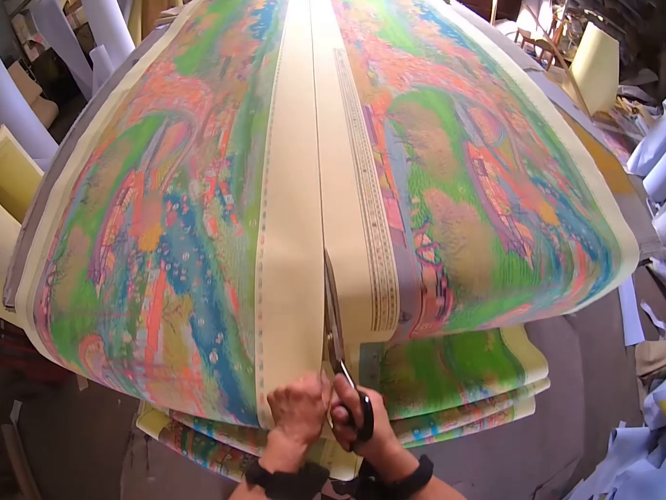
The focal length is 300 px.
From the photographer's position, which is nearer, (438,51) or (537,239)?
(537,239)

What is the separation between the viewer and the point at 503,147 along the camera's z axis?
0.560 metres

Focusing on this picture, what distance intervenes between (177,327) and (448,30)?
1.355 meters

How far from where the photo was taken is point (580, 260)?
417 mm

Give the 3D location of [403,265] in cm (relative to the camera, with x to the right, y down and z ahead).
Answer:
(10.0, 2.2, 41.5)

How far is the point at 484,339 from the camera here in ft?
3.046

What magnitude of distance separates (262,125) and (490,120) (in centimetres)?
53.7

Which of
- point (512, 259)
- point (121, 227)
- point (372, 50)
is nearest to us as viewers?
point (512, 259)

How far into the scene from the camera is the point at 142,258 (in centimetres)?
43.4

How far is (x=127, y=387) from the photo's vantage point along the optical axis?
365 millimetres

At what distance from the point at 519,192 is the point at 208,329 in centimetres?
59.7

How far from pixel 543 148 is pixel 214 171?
75.6 centimetres

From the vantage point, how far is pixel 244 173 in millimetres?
512

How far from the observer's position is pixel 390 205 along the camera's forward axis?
47.3cm

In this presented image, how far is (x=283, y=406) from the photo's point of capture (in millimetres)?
302

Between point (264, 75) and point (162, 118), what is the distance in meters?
0.293

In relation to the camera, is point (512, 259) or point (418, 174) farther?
point (418, 174)

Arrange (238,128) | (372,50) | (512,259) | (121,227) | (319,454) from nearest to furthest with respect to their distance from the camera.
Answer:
(512,259)
(121,227)
(238,128)
(319,454)
(372,50)

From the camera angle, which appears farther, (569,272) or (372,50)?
(372,50)

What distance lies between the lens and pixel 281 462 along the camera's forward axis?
0.846 feet

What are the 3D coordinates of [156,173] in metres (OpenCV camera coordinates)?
(-0.371, -0.163, 0.533)

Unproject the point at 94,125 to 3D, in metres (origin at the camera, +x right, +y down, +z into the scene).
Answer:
(-0.735, -0.392, 0.635)

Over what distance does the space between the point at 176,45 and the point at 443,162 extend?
114.0cm
